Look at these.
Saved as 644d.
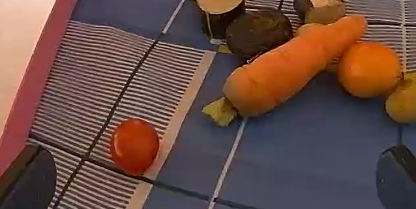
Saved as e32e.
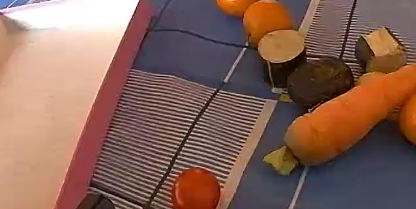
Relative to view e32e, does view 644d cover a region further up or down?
down
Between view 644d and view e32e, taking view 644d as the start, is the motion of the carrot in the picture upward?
no
